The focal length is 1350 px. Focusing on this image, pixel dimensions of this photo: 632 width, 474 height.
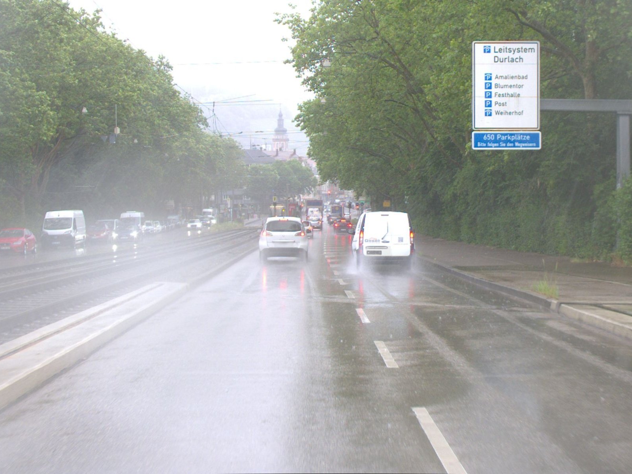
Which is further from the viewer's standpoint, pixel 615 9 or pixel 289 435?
pixel 615 9

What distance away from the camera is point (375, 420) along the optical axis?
10268mm

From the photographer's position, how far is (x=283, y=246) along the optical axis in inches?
1907

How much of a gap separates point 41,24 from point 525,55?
39044mm

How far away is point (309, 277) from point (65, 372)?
35.4m

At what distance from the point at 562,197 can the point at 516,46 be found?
1082 cm

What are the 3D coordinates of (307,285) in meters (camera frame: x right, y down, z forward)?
(-0.29, 1.73, 48.46)

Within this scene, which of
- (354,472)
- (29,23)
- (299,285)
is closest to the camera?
(354,472)

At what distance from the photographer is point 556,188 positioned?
1881 inches

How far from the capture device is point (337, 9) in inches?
2440

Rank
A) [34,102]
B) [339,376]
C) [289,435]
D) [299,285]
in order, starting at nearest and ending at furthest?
[289,435], [339,376], [299,285], [34,102]

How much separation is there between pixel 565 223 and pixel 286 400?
34787 millimetres

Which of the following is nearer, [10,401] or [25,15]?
[10,401]

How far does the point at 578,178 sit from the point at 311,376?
29.2m

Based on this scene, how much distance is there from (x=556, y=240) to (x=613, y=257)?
9811 millimetres

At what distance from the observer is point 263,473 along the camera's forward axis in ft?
26.4

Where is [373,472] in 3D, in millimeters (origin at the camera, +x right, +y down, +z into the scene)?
(351, 1434, 8312)

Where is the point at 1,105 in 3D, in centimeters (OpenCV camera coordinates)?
(-1424, -592, 6135)

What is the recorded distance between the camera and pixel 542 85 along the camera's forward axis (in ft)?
126

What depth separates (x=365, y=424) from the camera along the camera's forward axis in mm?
10009

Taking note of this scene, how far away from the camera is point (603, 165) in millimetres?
40957

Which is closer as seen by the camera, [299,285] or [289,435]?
[289,435]

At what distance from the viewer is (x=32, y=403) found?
11186mm
